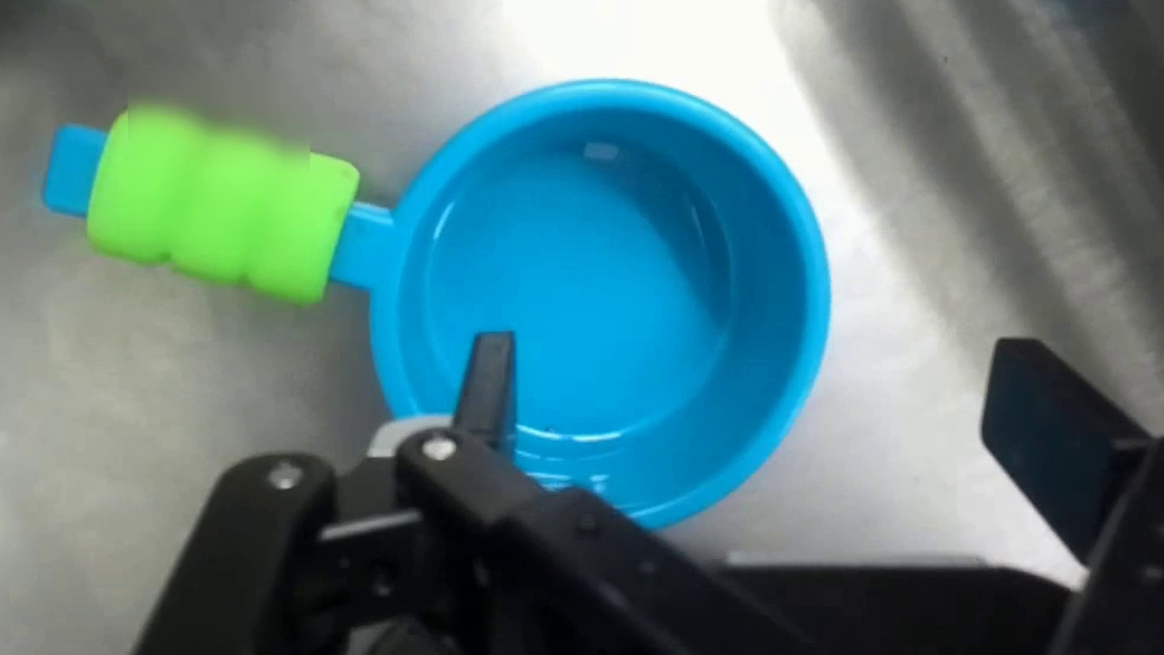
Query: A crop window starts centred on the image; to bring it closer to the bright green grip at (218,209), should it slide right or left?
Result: left
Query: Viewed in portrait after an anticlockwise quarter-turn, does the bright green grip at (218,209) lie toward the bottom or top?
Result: bottom
